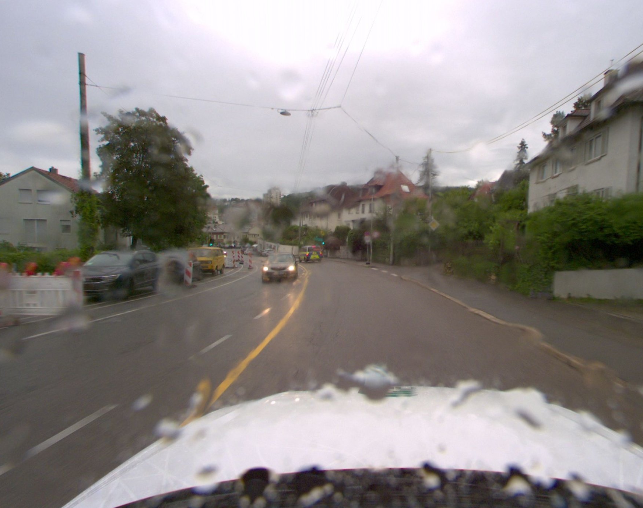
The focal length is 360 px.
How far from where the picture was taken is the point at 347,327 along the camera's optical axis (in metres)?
7.26

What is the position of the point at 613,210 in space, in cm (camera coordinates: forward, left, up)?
(860, -803, 118)

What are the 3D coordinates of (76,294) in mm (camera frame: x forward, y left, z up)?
(9326, 5484, -910)

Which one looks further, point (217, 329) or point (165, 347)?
point (217, 329)

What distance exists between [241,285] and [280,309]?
24.5 feet

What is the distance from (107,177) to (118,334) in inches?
1284

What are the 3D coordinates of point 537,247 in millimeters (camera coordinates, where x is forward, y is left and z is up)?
(10665, -7065, 210)

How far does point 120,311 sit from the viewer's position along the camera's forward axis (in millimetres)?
10373

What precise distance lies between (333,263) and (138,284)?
80.8 ft

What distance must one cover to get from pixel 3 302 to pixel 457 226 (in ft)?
57.4

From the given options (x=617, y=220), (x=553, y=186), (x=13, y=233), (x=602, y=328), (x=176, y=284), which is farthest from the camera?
(x=13, y=233)

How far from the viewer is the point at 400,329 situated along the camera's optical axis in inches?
264

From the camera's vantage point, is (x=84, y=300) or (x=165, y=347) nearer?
(x=165, y=347)

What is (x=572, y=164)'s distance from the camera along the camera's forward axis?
63.1 ft

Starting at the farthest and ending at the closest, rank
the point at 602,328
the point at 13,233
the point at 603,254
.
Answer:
1. the point at 13,233
2. the point at 603,254
3. the point at 602,328

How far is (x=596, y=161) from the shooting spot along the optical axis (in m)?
16.0

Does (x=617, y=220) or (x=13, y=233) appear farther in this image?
(x=13, y=233)

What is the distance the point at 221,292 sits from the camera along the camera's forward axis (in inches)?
569

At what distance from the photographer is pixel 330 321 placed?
796 cm

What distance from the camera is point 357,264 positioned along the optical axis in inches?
1299

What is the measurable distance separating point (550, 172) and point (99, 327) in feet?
84.4

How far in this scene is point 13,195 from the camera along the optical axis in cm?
3785

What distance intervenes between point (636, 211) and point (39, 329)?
1438 cm
